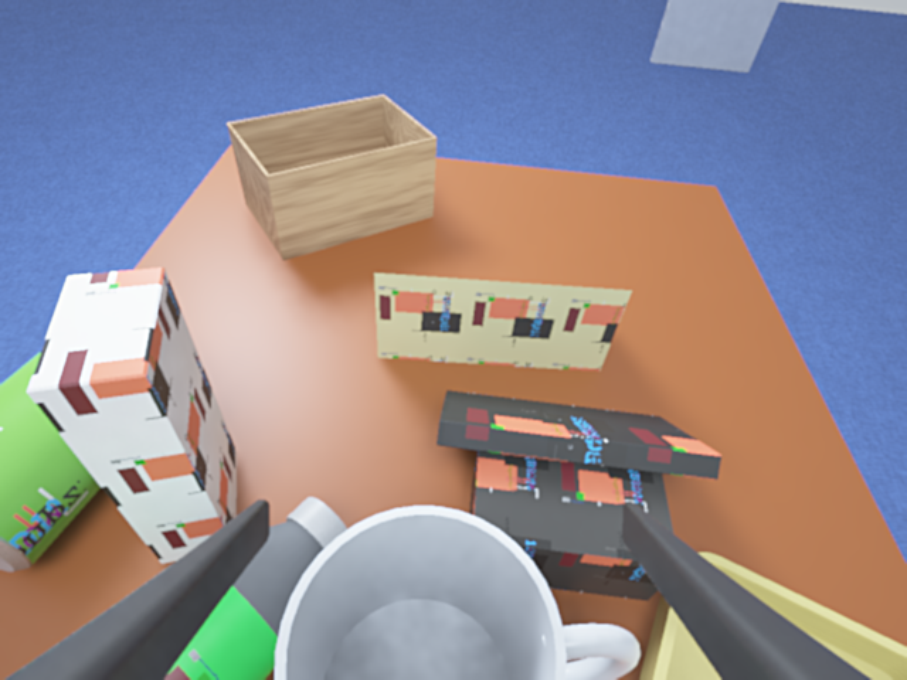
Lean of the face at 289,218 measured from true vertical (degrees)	0°
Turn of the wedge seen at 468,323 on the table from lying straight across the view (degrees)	1°
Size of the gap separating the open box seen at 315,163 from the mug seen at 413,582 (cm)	27.4 cm
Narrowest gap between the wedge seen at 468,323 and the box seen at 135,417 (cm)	10.6 cm
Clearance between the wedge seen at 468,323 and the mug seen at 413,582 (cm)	15.2 cm
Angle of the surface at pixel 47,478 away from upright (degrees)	28°
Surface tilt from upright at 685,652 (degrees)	90°
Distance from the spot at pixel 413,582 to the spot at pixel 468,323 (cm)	15.7 cm
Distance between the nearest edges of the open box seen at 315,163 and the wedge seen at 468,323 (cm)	6.2 cm
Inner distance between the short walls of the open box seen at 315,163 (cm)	13.5 cm
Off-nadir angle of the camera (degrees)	44°
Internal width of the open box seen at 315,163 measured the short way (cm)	8.7 cm
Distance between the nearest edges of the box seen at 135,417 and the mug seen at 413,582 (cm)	6.9 cm
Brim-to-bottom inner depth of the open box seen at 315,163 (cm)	7.2 cm
